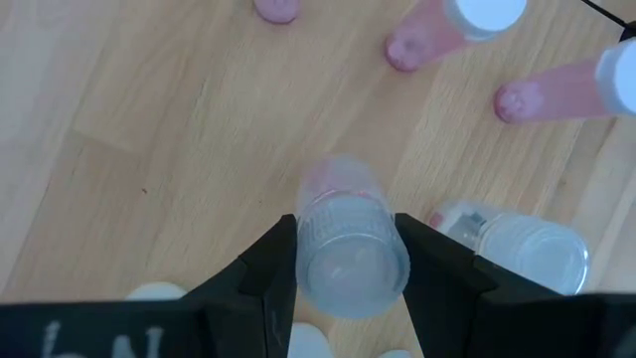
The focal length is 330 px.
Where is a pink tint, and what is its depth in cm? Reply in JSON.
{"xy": [555, 95], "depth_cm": 13.9}
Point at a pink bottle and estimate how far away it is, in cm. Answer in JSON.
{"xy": [444, 25], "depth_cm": 11.4}
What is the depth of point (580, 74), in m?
0.12
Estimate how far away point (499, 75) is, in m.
0.17
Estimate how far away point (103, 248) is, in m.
0.18
